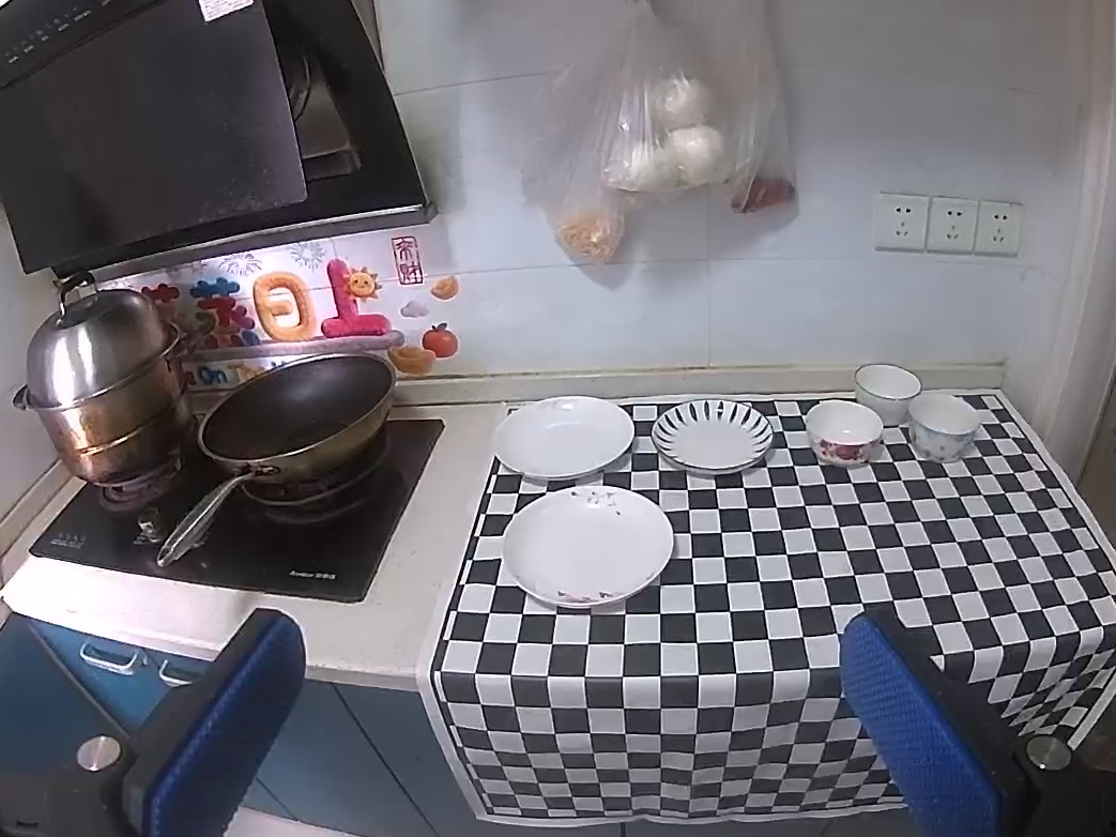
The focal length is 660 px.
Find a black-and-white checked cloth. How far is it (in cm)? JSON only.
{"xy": [779, 605], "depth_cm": 71.6}
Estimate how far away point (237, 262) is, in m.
1.066
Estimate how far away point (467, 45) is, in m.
0.849
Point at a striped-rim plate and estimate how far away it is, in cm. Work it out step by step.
Pixel: (713, 434)
Edges: (653, 437), (773, 437)
Apparent span = 773 − 653 = 120 px
Actual span ≈ 18.7 cm
Depth = focal length × actual span ÷ apparent span = 660 × 18.7 ÷ 120 = 102.8 cm
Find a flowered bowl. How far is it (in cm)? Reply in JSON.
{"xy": [846, 434], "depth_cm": 92.6}
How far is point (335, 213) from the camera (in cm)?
92.9
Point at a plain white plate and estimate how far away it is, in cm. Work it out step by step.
Pixel: (564, 439)
Edges: (493, 441), (631, 441)
Apparent span = 631 − 493 = 138 px
Actual span ≈ 21.5 cm
Depth = focal length × actual span ÷ apparent span = 660 × 21.5 ÷ 138 = 102.8 cm
